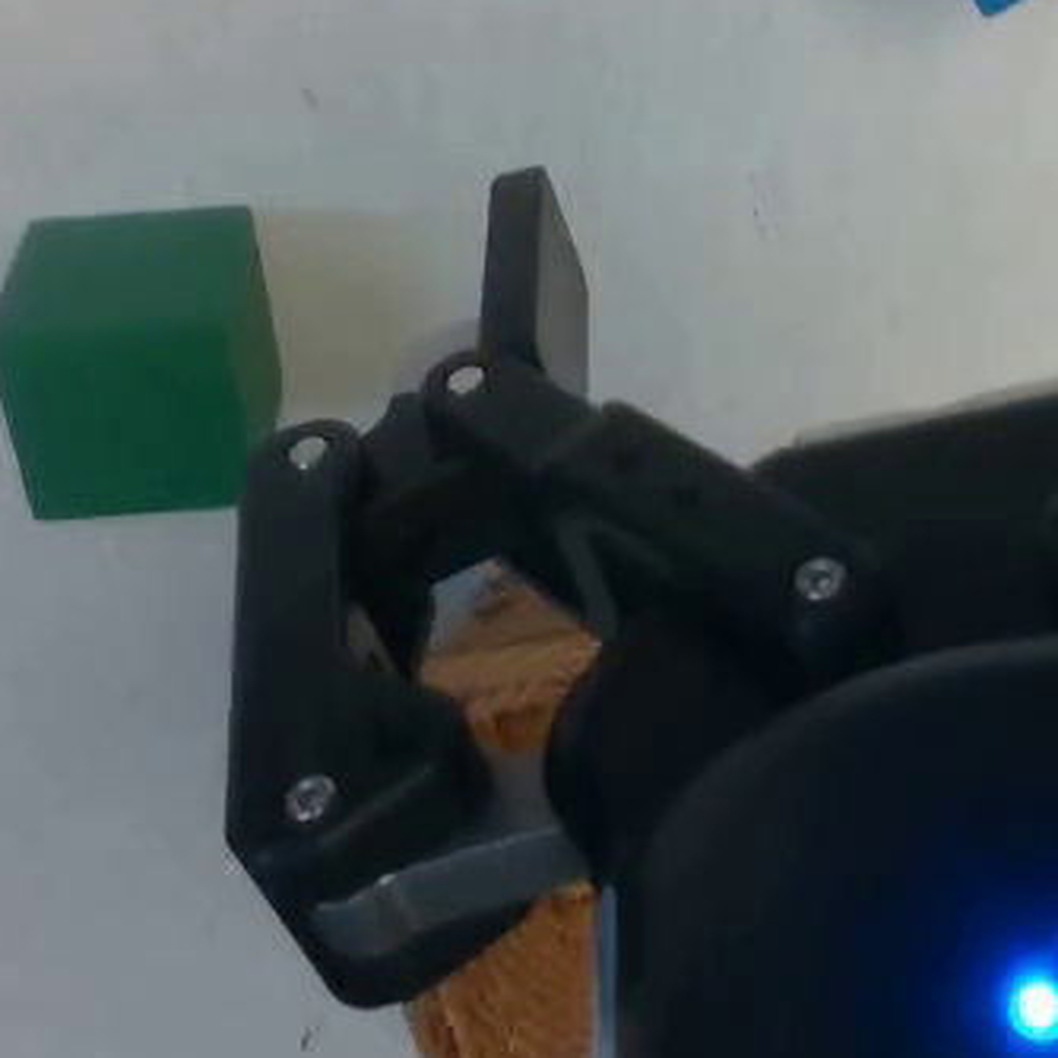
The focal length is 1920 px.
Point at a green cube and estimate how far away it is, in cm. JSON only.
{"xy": [128, 334], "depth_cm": 39.8}
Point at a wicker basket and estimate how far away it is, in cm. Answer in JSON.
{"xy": [502, 1031], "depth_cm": 53.0}
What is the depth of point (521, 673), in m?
0.433
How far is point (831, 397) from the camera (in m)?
0.475
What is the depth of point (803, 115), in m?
0.433
